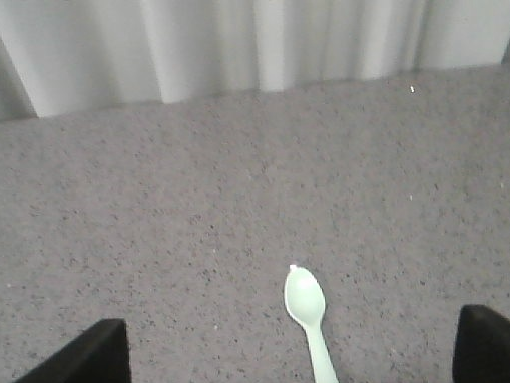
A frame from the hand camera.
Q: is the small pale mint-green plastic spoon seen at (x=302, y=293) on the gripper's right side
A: Yes.
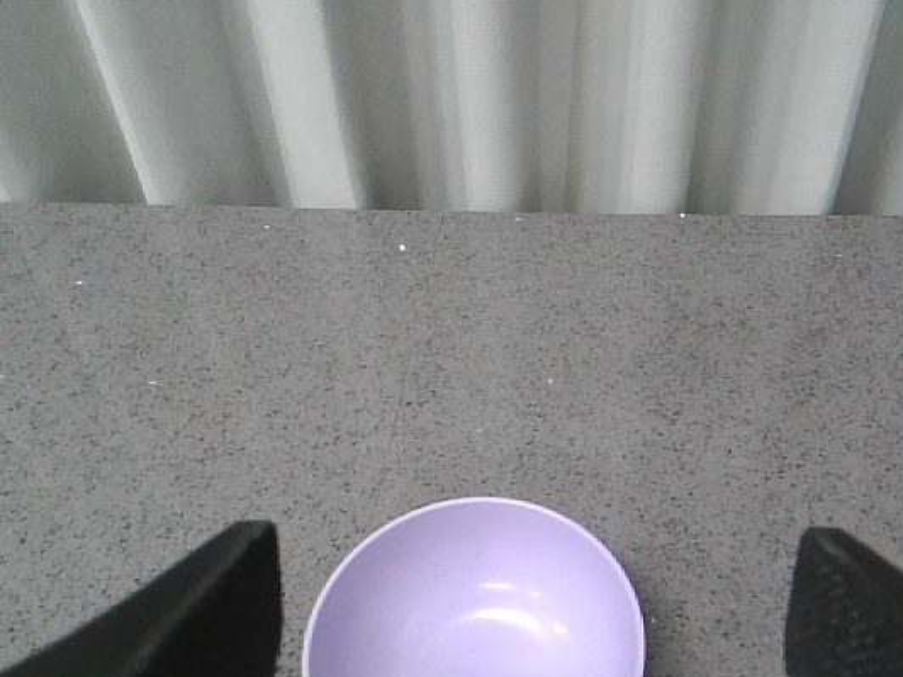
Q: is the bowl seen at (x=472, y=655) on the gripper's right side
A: No.
